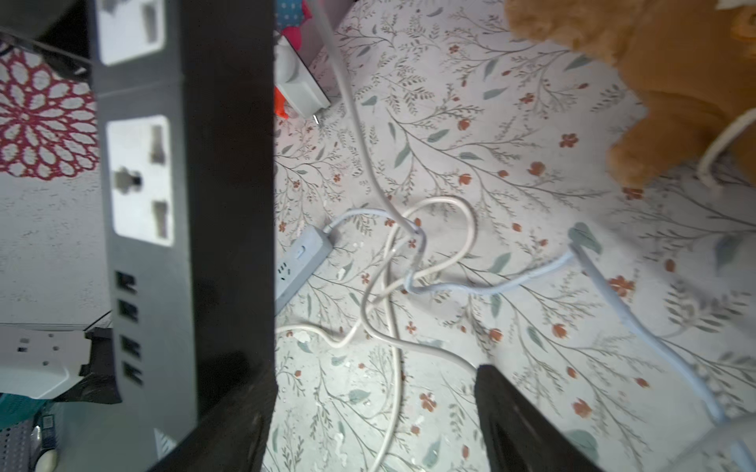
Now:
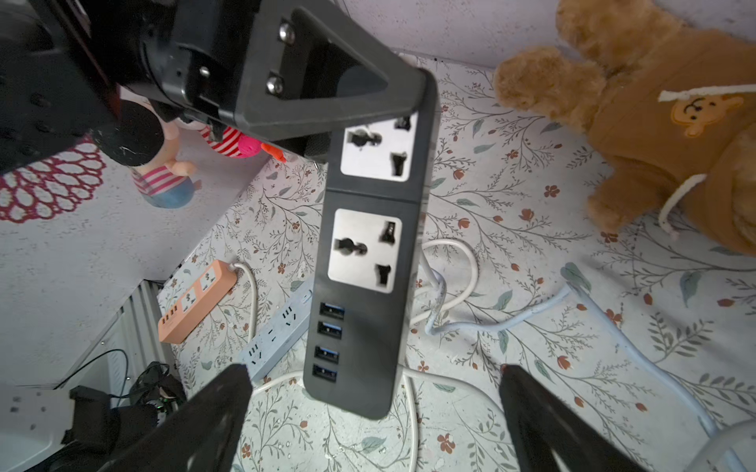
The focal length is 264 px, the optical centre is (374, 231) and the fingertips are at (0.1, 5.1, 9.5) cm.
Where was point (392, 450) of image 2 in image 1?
[376, 403]
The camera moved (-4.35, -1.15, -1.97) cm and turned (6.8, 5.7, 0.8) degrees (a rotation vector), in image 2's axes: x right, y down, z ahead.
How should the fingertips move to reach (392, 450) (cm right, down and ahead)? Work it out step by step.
In image 1: (376, 403)
Lens distortion: small
Without the rotation = (376, 403) rotated by (-6.8, -5.7, -0.8) degrees = (351, 453)
Parallax in x = 351 − 392 = -41 px
Pixels from centre = 351 − 374 = -23 px
Depth = (focal length × move right − pixels from centre × move ahead) / parallax = (264 × (-4.35) − (-23) × (-1.97)) / (-41) = (-1148.4 − 45.31) / (-41) = -1193.71 / (-41) = 29.1 cm
Right of the camera ≈ 2.0 cm
Down from the camera ≈ 22.6 cm
From the fingertips = (right, down, depth) − fingertips = (2.0, 22.6, 29.1) − (0.1, 5.1, 9.5) = (1.9, 17.5, 19.6) cm
Would closing now pinch that exact spot? no
